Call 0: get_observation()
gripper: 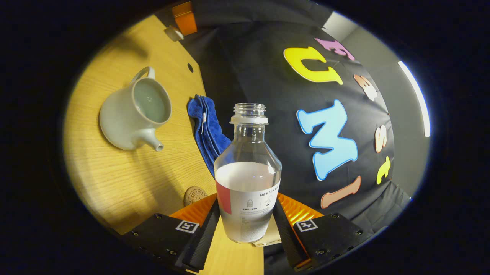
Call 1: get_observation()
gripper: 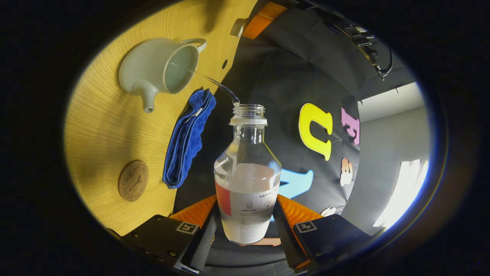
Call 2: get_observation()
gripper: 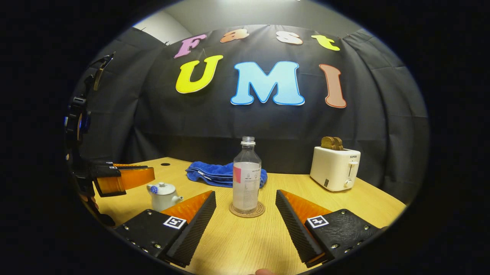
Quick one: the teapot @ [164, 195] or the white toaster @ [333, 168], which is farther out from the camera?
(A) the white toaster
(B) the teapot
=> (A) the white toaster
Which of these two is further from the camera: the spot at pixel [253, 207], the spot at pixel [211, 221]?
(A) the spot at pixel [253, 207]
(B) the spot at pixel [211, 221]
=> (A) the spot at pixel [253, 207]
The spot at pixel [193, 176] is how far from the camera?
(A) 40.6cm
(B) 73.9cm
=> (A) 40.6cm
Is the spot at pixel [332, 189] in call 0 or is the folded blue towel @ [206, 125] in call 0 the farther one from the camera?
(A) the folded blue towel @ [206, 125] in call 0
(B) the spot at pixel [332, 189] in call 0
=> (B) the spot at pixel [332, 189] in call 0
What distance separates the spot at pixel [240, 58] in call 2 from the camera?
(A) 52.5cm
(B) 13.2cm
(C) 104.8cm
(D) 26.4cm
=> (A) 52.5cm
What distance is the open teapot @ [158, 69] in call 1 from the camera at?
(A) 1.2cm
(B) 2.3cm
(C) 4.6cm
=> (C) 4.6cm
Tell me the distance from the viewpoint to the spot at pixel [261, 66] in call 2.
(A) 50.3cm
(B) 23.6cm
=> (A) 50.3cm
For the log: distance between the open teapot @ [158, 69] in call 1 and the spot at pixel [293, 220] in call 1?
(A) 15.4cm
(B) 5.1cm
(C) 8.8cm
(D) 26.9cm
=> (A) 15.4cm
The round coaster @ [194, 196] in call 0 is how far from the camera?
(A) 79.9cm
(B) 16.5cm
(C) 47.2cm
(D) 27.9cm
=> (B) 16.5cm
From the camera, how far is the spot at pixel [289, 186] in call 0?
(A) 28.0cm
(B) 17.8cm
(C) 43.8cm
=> (C) 43.8cm
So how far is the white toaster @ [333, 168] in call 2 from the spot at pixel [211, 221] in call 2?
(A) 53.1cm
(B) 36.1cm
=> (B) 36.1cm
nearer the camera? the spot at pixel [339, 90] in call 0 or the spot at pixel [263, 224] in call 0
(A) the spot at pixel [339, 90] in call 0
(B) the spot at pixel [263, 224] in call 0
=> (B) the spot at pixel [263, 224] in call 0
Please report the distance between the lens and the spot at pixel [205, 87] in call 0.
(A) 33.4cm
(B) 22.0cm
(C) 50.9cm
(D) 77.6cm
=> (C) 50.9cm
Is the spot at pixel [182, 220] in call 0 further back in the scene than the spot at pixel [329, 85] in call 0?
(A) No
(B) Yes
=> (A) No
